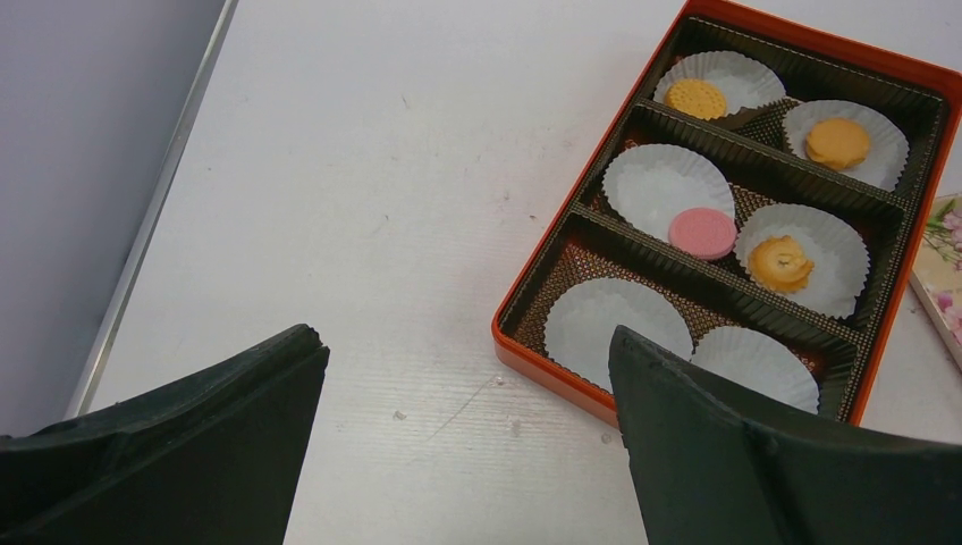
* **the pink round cookie @ <702, 232> left/right of gripper:** right
* **hand lateral shift for the orange-yellow cookie @ <692, 95>:** right: 17.4 centimetres
* **gap fingertips the orange box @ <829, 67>:** 38.8 centimetres
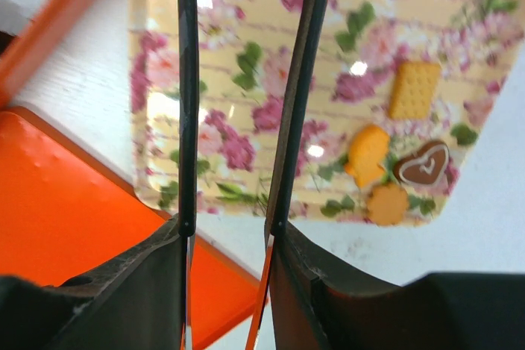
* **the yellow cookie @ <417, 74> left/right of gripper:** right
* **hand lateral shift for the glossy floral tray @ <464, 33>:** right: 18.4 centimetres
* **gap fingertips the orange box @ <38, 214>:** 25.2 centimetres
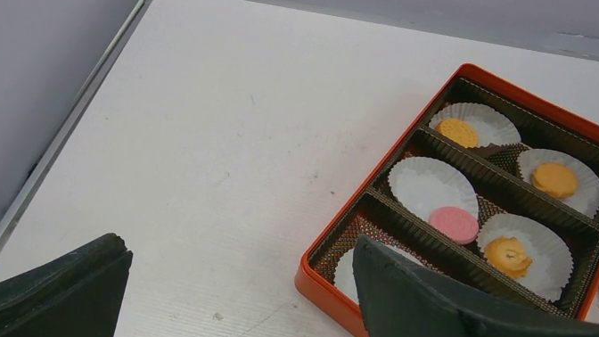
* **the paper cup @ <545, 279> left/right of gripper:** right
* **hand lateral shift for the yellow cookie @ <453, 127>:** right: 23.5 centimetres
* **gap fingertips the orange box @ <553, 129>:** 43.6 centimetres
